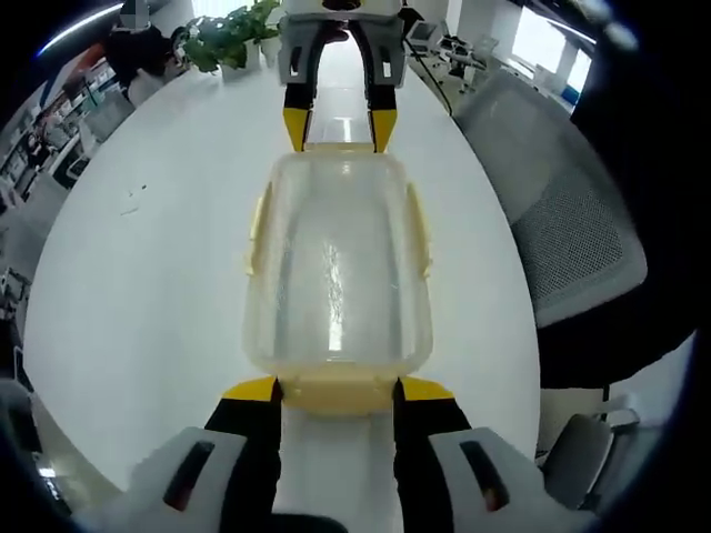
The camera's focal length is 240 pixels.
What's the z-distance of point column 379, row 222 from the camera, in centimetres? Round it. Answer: 19cm
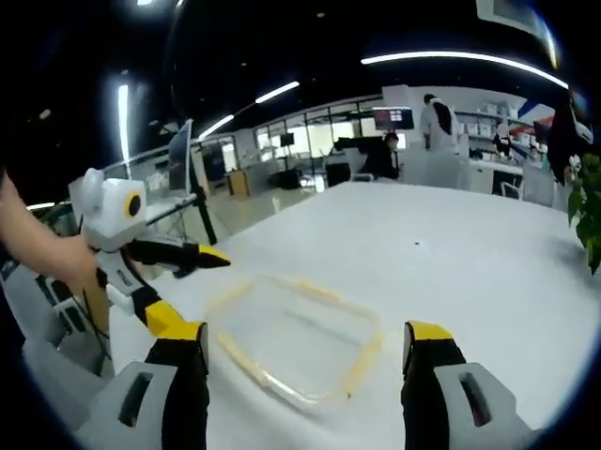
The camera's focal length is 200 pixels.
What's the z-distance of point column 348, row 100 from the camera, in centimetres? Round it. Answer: 424cm
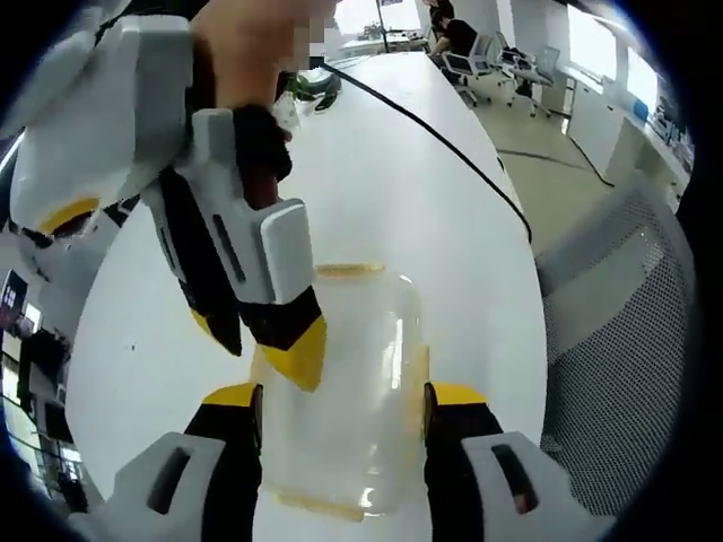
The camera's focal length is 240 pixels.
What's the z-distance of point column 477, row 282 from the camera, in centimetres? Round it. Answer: 23cm
